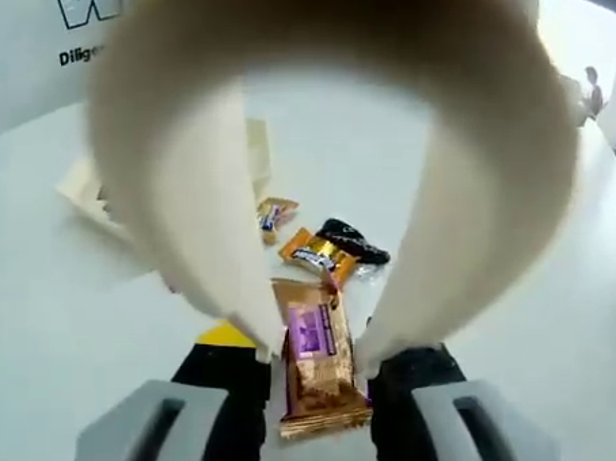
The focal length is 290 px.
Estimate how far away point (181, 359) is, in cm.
10.9
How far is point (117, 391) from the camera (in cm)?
8.6
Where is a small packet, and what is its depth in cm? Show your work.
Position in the image: (312, 252)
Edge pixels: (288, 241), (350, 272)
Span in the image = √((350 − 288)² + (272 − 241)²) = 69 px
Physical span ≈ 4.1 cm
Depth = focal length × physical span ÷ span in the image = 290 × 4.1 ÷ 69 = 17.2 cm
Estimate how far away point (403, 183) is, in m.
0.257
